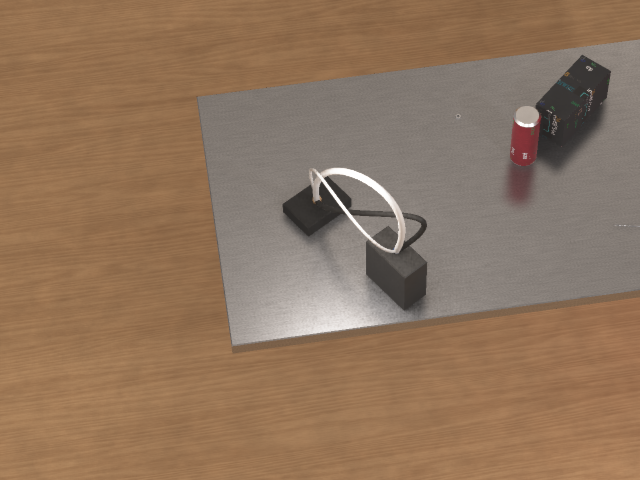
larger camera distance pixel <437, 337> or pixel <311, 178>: Pixel <437, 337>
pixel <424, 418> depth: 4.17 meters
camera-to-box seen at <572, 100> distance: 3.71 meters
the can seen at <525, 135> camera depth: 3.64 meters
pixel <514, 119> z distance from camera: 3.63 meters
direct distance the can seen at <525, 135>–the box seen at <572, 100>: 0.14 meters
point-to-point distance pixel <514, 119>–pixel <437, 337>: 0.81 meters
